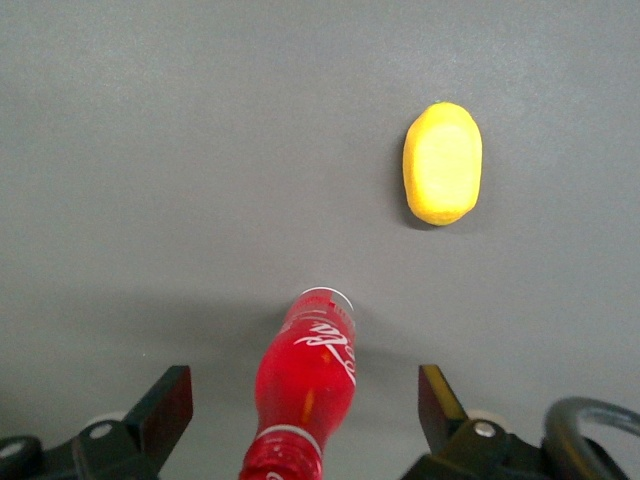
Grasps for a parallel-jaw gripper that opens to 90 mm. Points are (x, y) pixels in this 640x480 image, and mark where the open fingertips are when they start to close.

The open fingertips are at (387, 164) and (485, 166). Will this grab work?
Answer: Yes

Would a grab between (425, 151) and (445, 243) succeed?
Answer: No

